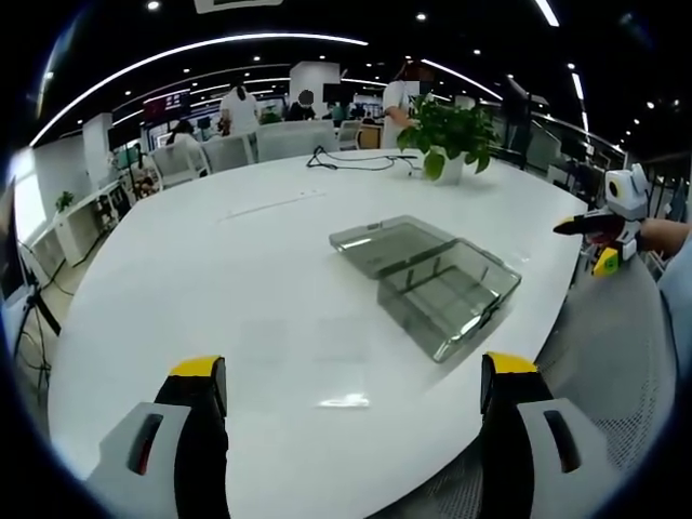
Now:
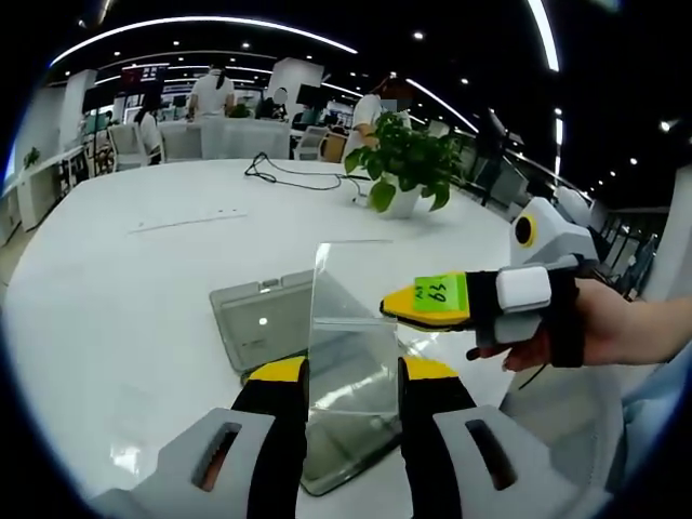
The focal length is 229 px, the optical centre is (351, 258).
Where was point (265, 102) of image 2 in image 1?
[291, 107]
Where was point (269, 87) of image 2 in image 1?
[290, 92]
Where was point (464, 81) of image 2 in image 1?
[477, 52]
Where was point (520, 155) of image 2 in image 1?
[548, 116]
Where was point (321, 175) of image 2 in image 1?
[374, 159]
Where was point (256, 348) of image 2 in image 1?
[378, 263]
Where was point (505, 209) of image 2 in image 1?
[544, 173]
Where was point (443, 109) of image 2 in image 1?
[465, 83]
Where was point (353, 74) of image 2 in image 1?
[369, 65]
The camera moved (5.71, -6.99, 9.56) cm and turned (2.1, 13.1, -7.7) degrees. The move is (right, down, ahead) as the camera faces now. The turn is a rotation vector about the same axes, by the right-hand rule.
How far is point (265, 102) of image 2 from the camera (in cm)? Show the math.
In image 1: (291, 107)
Lens distortion: too large to triangulate
Depth by eye ≈ 291.3 cm
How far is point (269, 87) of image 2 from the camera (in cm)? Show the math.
In image 1: (290, 92)
Lens distortion: too large to triangulate
Depth by eye ≈ 387.7 cm
